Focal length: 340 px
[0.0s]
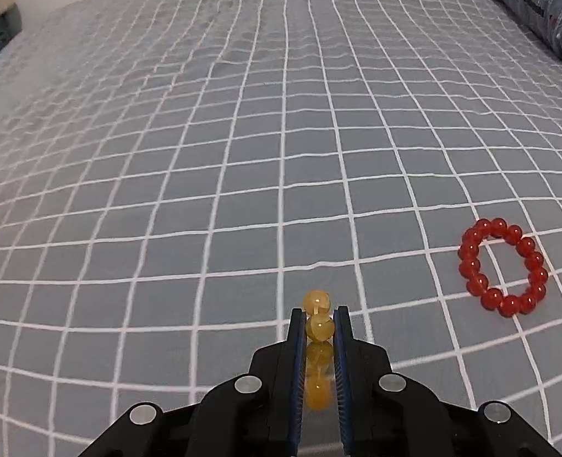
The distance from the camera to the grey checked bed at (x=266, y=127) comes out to 31.9 centimetres.
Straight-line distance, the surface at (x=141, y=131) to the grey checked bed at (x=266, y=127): 14.1 centimetres.
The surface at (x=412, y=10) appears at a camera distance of 56.0 centimetres.
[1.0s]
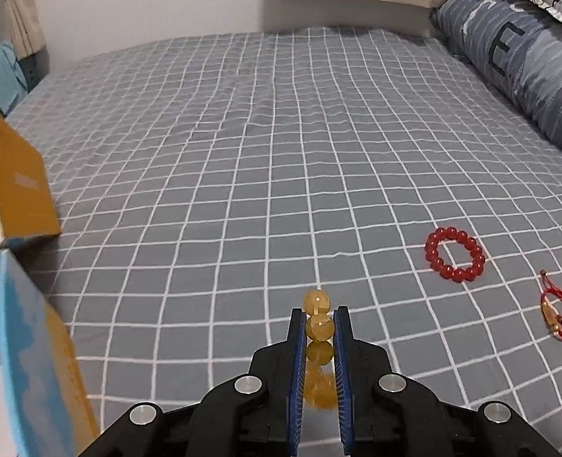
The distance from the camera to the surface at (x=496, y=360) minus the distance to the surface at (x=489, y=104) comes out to -46.8 centimetres.
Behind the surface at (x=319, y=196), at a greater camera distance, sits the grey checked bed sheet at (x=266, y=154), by 8.8 centimetres.
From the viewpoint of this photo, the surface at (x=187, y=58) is 87.9 centimetres away.
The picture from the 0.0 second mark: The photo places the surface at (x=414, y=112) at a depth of 32.9 centimetres.
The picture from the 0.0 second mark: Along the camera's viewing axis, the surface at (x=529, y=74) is 40.8 centimetres out.
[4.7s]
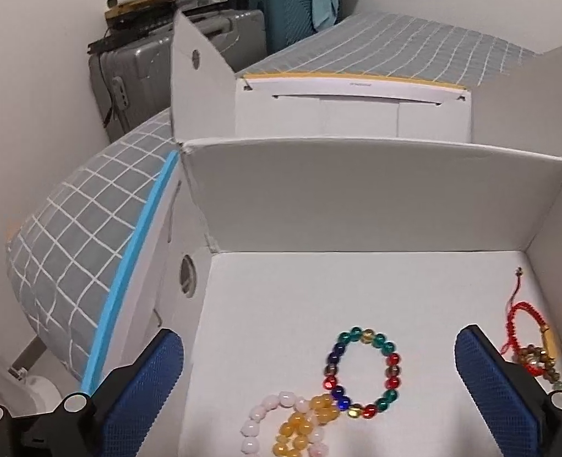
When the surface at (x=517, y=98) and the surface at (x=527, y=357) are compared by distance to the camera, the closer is the surface at (x=527, y=357).
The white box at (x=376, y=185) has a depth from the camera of 25.5 centimetres.
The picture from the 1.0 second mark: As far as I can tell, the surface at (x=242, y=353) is 26.7 centimetres from the camera.
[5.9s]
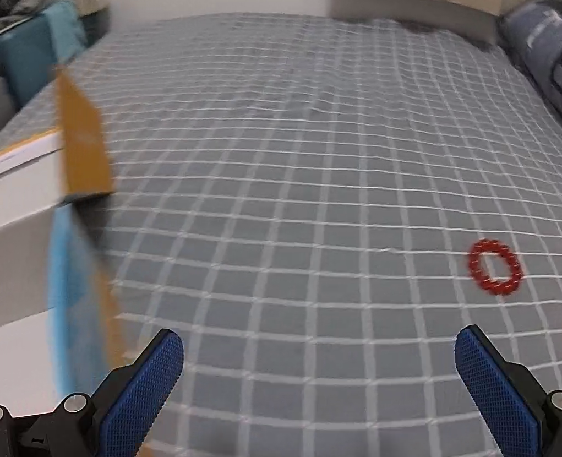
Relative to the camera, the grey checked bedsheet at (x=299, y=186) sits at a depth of 43.7 centimetres.
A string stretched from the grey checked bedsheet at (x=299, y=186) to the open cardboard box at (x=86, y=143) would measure 26.9 centimetres.
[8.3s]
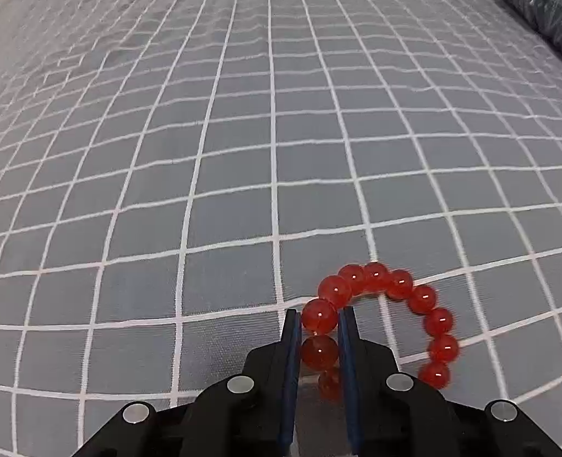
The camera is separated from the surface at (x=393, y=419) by 6.3 centimetres.
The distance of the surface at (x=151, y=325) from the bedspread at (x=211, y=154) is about 11.8 centimetres.
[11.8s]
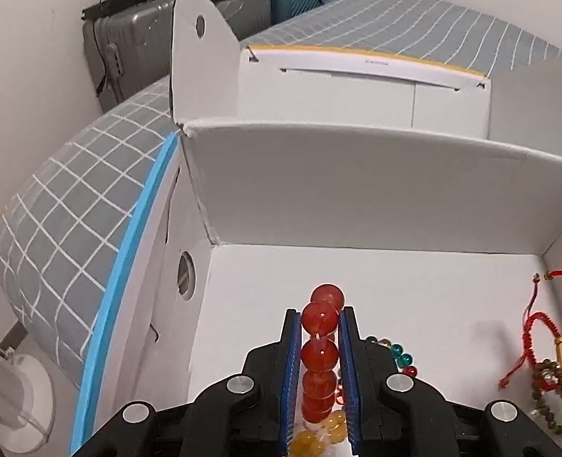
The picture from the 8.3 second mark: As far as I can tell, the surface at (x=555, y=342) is 12.8 centimetres from the camera.
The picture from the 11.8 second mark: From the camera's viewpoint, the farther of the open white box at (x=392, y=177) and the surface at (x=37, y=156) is the surface at (x=37, y=156).
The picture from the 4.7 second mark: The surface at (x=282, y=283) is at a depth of 29.3 centimetres.
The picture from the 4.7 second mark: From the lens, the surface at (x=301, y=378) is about 23.2 centimetres away.
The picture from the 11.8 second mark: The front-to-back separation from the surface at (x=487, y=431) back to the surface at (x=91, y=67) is 63.1 centimetres.
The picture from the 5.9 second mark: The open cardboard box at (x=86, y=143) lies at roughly 32.1 centimetres from the camera.
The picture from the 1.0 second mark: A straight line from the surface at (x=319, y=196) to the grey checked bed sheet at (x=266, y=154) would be 13.6 centimetres long.
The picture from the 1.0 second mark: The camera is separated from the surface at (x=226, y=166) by 49.9 centimetres.
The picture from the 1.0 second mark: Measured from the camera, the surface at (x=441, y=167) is 48.6 centimetres away.
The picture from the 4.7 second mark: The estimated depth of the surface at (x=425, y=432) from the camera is 19.1 centimetres.
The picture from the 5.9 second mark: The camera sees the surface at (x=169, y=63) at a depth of 80.4 centimetres.
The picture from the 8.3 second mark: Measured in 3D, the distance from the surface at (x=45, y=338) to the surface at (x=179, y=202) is 11.3 centimetres.
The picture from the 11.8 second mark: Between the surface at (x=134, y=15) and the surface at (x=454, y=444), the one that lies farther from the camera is the surface at (x=134, y=15).
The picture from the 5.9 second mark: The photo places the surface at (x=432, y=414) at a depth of 22.4 centimetres.
